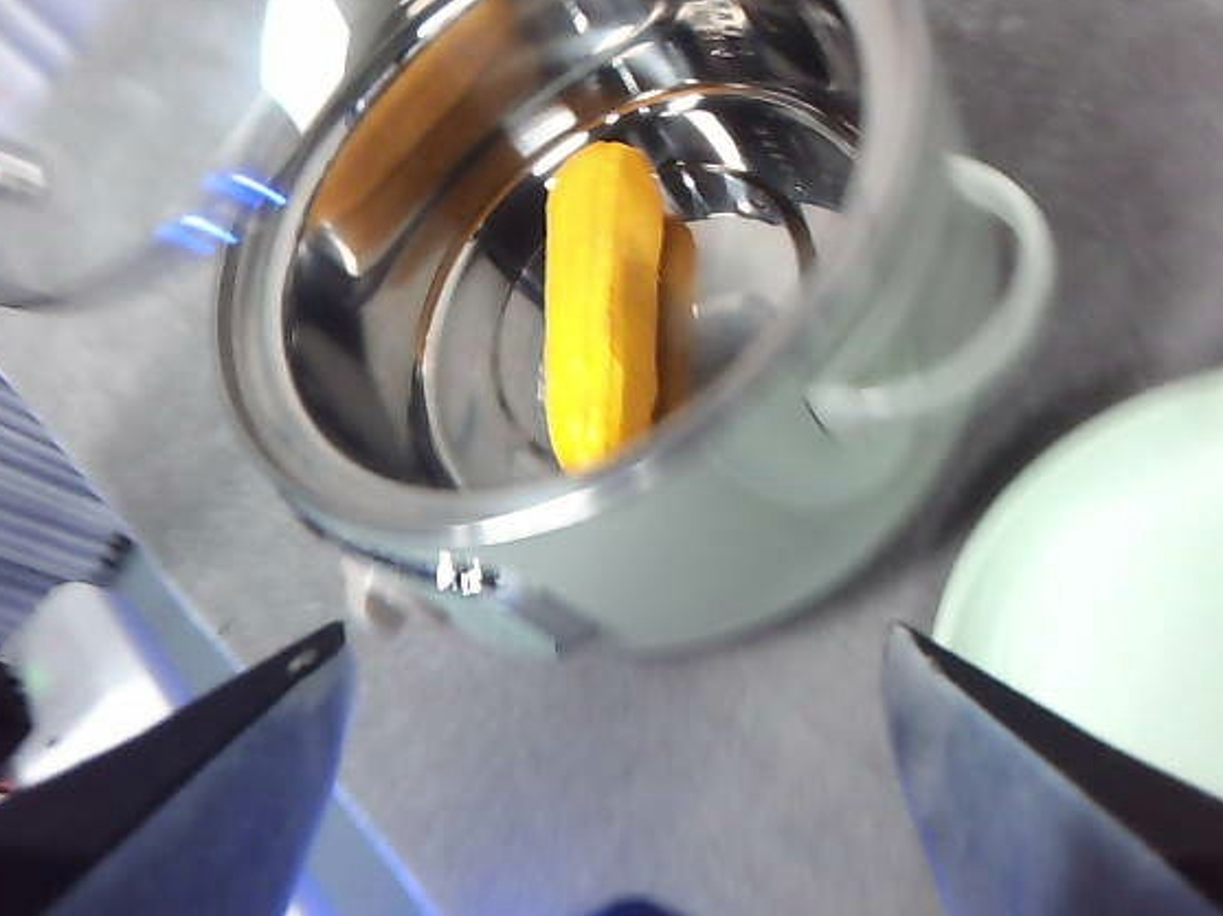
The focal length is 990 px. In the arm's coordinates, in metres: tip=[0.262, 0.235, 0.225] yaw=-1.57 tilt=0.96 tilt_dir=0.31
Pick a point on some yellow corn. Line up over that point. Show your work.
Yellow corn: pixel (604, 304)
Where the gripper would land: (887, 862)
Gap right in the image ≈ -0.056 m
Gap up in the image ≈ 0.162 m
Image right, in the arm's axes = (cos(yaw), sin(yaw)) = (cos(-1.57), sin(-1.57)) = (0.001, -1.000)
Image up, in the arm's axes = (-sin(yaw), cos(yaw)) = (1.000, 0.001)
Move = gap right * image right + gap up * image up = -0.056 * (0.001, -1.000) + 0.162 * (1.000, 0.001) = (0.162, 0.056) m
Target = tip + move = (0.262, 0.235) + (0.162, 0.056) = (0.424, 0.291) m
Length of the move = sqrt(0.162^2 + 0.056^2) = 0.171 m
Lined up to begin with (within 0.02 m)? 0.171 >= 0.02, so no
